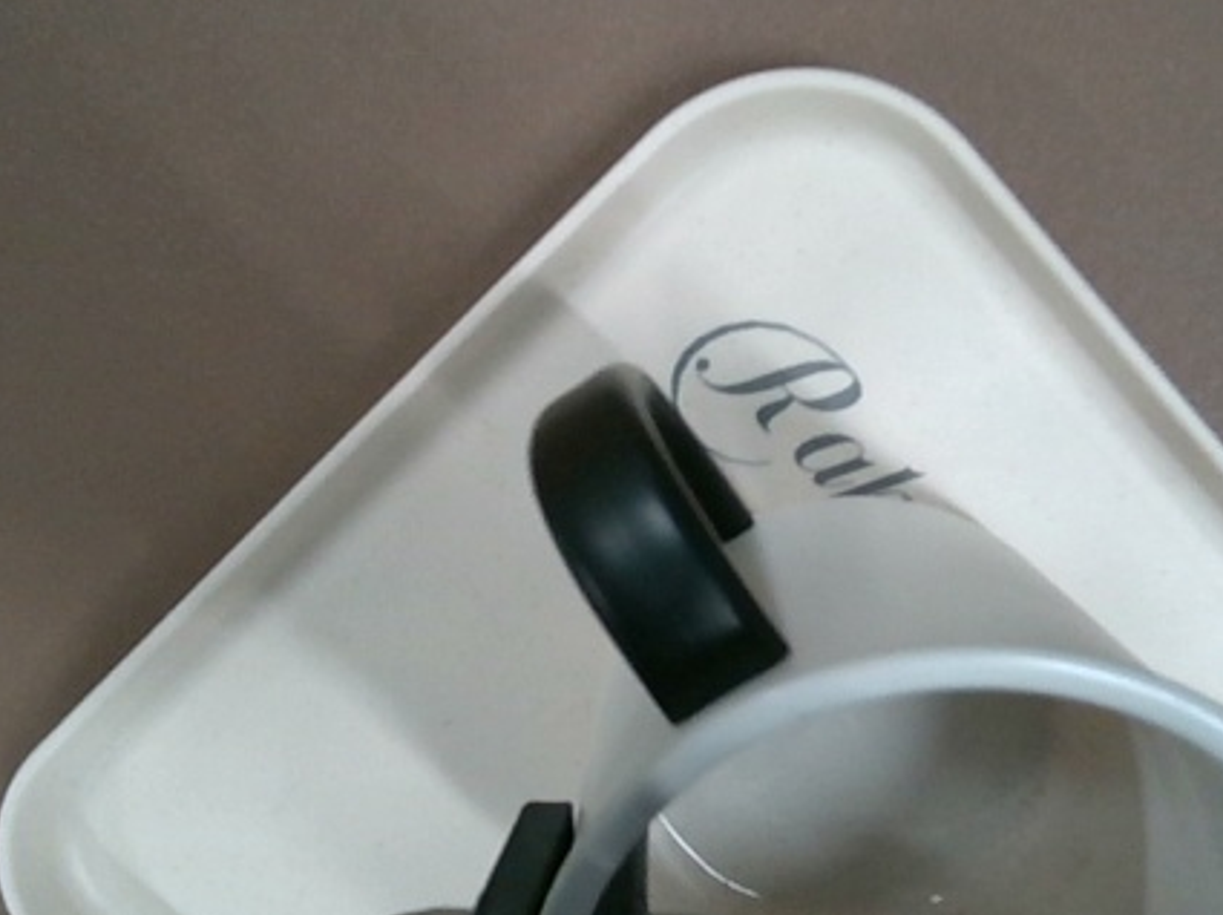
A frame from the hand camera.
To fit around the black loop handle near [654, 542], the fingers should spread 0.016 meters.
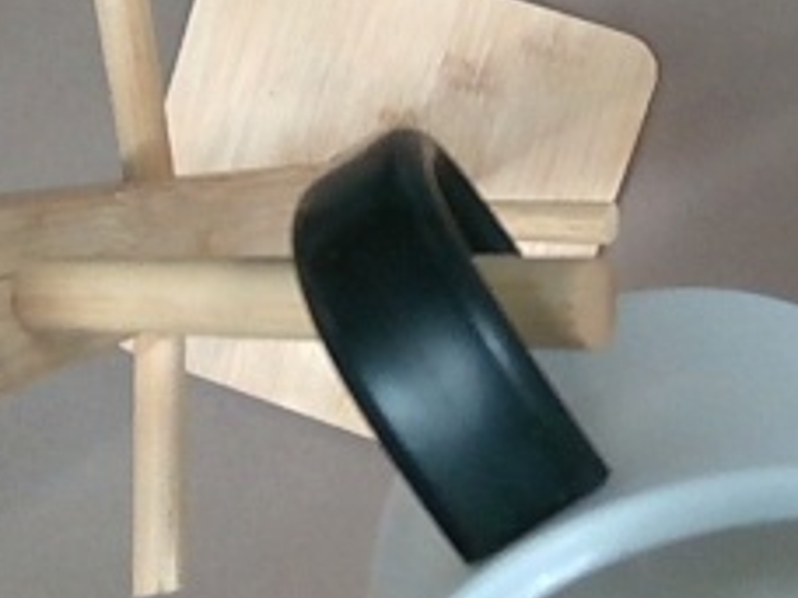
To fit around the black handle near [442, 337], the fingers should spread 0.016 meters.
